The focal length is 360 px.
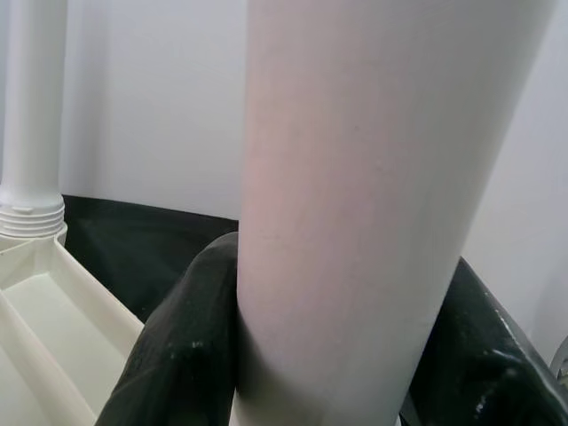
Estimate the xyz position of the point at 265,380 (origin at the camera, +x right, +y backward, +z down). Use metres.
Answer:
(-0.003, -0.061, 0.029)

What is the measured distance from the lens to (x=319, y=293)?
0.176ft

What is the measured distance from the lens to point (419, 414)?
2.44 inches

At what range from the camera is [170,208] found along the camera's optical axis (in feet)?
1.696

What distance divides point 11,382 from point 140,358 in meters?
0.284

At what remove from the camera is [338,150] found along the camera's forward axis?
2.00 inches

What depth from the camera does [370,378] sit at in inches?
2.32

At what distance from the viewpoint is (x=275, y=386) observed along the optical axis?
0.200ft

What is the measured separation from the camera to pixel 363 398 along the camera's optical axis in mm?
60

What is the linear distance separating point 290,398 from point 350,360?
1.3 centimetres

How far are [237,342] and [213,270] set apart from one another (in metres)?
0.013

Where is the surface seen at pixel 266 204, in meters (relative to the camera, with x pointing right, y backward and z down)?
(-0.003, -0.055, -0.001)

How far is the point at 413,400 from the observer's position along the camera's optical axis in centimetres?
6.3

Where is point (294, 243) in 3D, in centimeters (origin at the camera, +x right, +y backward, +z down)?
(0.1, -5.3, 0.5)

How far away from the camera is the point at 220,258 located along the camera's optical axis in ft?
0.223

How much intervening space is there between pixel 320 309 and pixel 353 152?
0.024 meters
